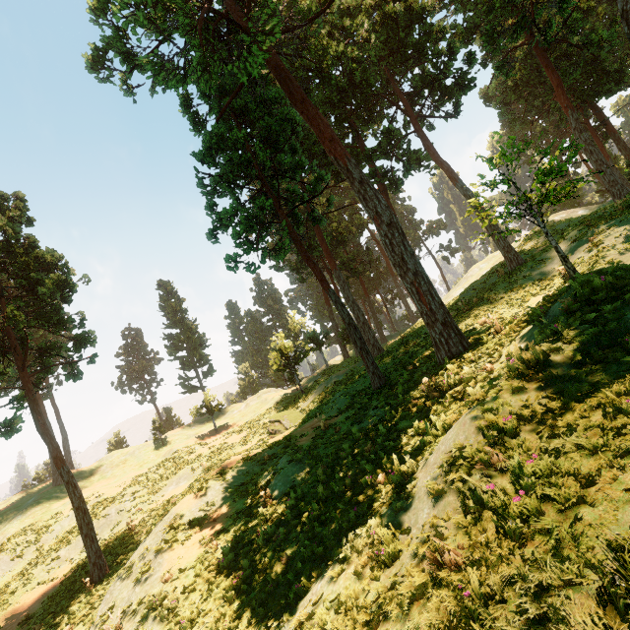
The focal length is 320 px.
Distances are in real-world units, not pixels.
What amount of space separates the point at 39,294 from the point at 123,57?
1513 centimetres

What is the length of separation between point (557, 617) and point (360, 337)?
1439 cm

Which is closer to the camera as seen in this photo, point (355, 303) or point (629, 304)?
point (629, 304)

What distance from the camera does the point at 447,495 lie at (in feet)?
16.5

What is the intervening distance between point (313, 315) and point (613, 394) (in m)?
72.5

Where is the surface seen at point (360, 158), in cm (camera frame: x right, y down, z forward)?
(427, -1455, 2938)

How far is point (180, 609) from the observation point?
9016mm

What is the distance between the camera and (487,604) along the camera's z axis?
305 cm

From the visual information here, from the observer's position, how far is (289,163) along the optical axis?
66.5 ft

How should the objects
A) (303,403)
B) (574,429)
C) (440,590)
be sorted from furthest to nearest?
1. (303,403)
2. (574,429)
3. (440,590)

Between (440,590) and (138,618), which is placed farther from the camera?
(138,618)

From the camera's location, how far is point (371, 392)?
53.9ft

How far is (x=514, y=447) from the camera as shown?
4.77 meters

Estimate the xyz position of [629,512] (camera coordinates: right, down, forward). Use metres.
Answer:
(2.90, 1.82, 2.90)

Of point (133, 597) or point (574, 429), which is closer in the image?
point (574, 429)

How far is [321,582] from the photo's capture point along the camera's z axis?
243 inches

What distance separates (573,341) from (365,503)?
580 centimetres

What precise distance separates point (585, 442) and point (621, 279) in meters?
5.06

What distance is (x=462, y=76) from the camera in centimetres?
2427

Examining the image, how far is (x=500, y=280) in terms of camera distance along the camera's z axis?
20.2 m

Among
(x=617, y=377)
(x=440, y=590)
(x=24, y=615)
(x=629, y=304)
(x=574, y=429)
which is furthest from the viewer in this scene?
(x=24, y=615)

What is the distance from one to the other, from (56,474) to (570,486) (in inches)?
1877

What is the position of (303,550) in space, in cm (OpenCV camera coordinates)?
(-28, 587, 785)
